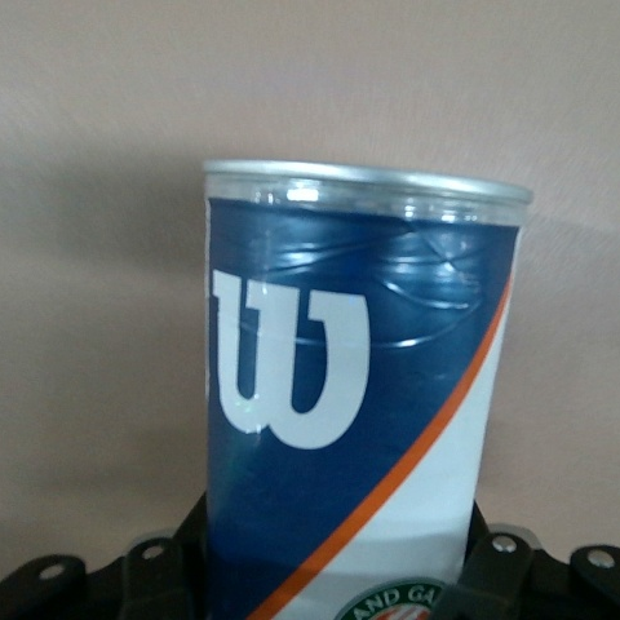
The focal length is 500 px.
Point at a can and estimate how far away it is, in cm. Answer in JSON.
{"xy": [359, 280], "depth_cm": 8.6}
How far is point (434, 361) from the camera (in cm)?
9.2
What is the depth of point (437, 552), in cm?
10.5
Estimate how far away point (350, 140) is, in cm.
16.3
